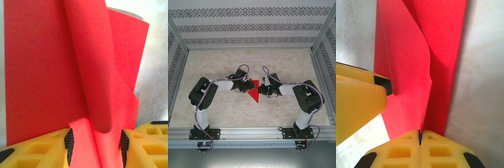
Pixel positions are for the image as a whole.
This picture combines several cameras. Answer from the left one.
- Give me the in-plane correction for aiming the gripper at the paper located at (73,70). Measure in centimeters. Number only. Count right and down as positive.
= (-1.4, -4.4)
